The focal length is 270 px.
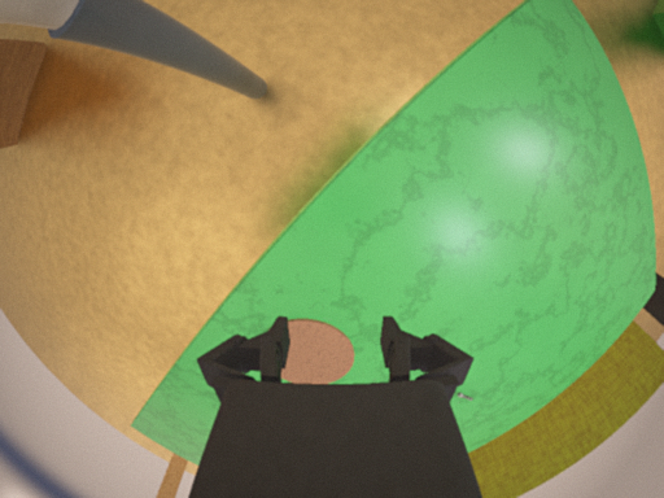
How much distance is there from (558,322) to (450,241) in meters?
0.23

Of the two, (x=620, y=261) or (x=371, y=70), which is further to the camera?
(x=371, y=70)

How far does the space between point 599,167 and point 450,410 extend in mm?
315

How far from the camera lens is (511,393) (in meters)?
0.32

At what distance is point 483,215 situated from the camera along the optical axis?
0.21 m

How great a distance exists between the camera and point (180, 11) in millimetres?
686

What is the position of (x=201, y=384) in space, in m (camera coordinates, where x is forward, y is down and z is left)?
(0.312, 0.192, 0.185)

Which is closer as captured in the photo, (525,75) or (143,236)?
(525,75)

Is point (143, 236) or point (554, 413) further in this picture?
point (143, 236)

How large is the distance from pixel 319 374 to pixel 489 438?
0.44 metres

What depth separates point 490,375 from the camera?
0.964ft

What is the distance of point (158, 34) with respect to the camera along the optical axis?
25.1 cm

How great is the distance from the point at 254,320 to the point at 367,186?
0.566ft

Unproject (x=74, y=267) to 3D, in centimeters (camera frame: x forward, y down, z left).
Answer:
(121.2, 12.9, 176.6)

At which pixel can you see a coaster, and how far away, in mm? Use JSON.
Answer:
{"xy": [317, 353], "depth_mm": 268}

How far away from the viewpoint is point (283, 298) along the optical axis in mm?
246

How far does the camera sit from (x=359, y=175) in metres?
0.20

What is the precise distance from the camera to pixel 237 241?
1107 millimetres
